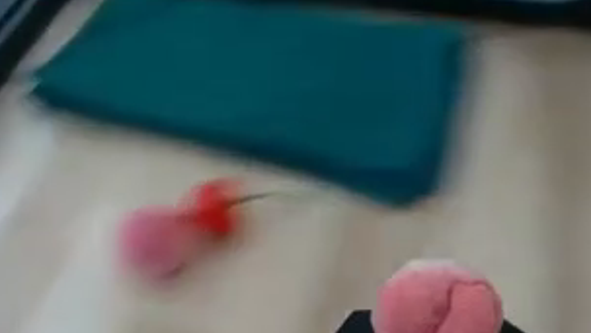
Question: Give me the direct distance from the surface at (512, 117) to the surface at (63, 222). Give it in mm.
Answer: Roughly 233 mm.

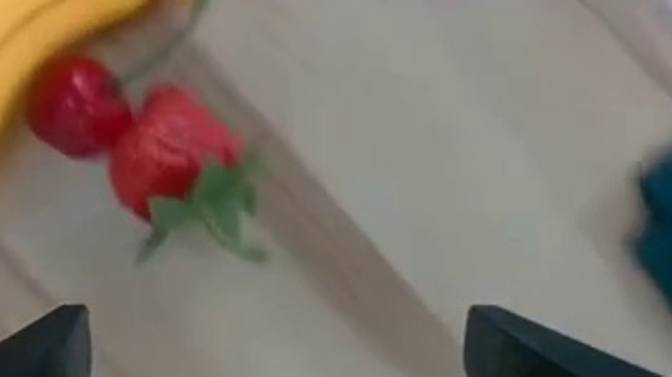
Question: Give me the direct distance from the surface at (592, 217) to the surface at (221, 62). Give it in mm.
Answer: Roughly 107 mm.

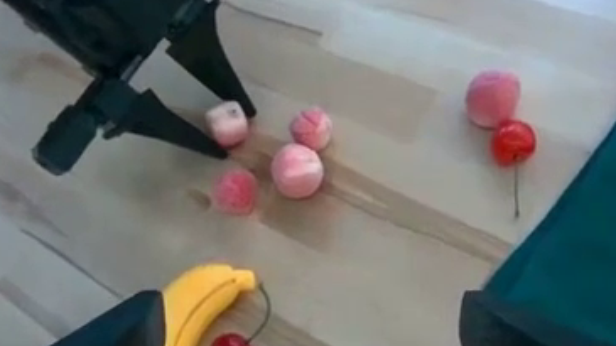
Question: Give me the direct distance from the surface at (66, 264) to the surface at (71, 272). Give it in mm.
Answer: Roughly 9 mm.

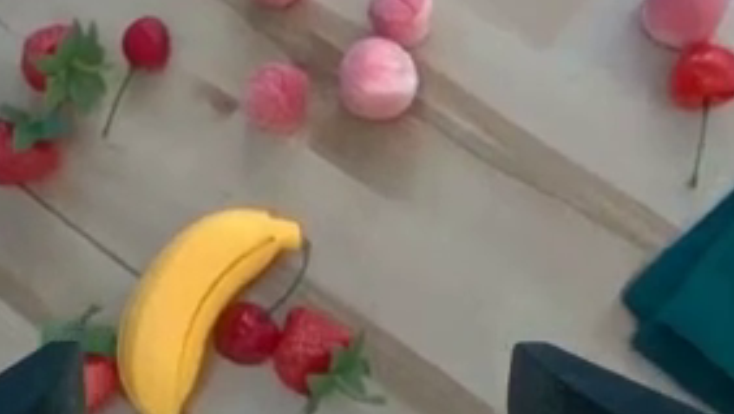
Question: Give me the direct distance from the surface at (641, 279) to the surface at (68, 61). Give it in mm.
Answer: Roughly 255 mm.

